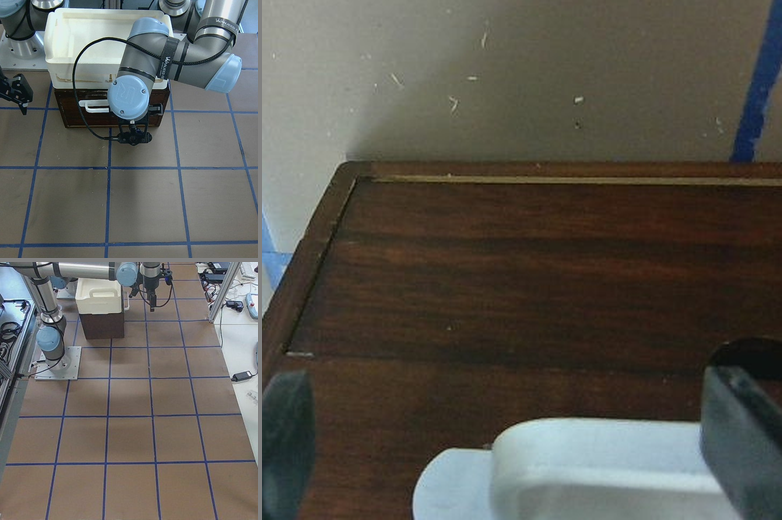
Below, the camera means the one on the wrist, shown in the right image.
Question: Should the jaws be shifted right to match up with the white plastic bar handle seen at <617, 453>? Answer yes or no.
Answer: yes

